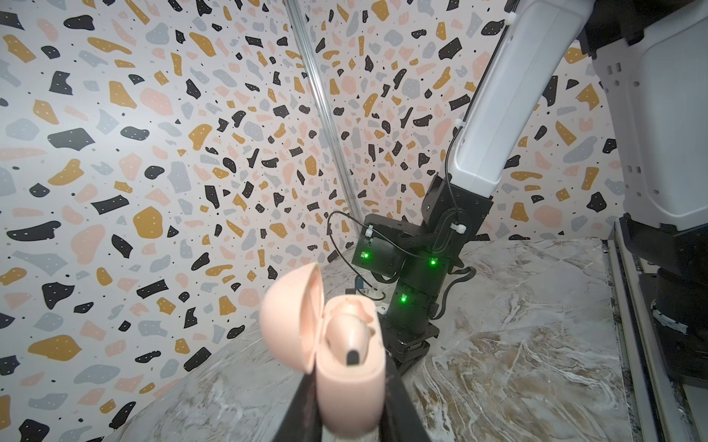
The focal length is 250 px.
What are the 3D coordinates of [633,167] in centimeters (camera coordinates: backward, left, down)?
(-27.5, -31.4, -6.9)

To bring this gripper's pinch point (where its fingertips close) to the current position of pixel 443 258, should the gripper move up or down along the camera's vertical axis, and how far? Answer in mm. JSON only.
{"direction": "up", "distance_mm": 22}

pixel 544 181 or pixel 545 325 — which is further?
pixel 544 181

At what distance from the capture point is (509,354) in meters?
0.361

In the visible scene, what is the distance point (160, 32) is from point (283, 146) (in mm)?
360

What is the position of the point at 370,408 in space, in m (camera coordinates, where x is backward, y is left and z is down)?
(-0.068, -0.006, 0.044)

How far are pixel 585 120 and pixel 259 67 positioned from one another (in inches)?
33.30

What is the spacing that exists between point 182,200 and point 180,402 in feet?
1.343

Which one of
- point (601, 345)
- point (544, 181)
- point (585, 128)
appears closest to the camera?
point (601, 345)

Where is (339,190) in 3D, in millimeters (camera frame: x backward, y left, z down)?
(-982, 39, -156)

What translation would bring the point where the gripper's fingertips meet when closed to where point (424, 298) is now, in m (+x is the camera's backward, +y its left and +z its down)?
(-0.230, -0.099, 0.029)

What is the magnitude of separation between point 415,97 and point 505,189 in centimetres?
35.9

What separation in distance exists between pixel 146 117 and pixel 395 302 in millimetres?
643

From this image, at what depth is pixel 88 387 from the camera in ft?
1.565

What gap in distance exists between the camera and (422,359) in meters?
0.402

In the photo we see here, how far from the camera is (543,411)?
0.936 feet

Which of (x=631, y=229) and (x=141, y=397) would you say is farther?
(x=141, y=397)

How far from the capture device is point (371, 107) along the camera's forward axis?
0.828 meters

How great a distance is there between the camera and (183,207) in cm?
60.3

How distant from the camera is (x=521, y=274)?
0.511m

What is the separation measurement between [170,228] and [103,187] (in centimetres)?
13.6

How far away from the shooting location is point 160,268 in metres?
0.569

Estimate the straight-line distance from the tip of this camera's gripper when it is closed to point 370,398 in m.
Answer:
0.030

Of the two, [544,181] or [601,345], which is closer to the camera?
[601,345]

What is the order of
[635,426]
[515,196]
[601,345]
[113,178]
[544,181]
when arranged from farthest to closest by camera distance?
1. [515,196]
2. [544,181]
3. [113,178]
4. [601,345]
5. [635,426]

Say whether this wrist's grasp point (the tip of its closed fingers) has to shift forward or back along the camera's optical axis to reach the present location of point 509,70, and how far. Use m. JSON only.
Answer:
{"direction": "forward", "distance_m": 0.151}

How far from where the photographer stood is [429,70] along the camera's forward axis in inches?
27.37
